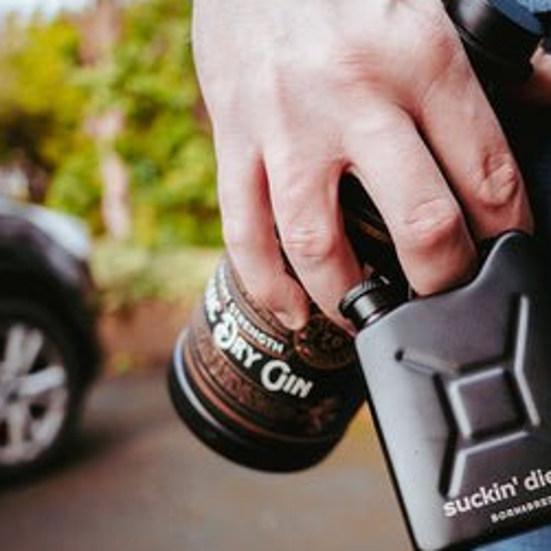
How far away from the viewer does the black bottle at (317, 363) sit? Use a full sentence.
The range from the camera to the black bottle at (317, 363) is 47.9 centimetres.
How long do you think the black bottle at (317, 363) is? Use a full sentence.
The real-world length of the black bottle at (317, 363) comes to approximately 22.2 centimetres.
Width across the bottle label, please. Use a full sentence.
A gripper closing on the bottle label needs an opening of about 7.7 centimetres.
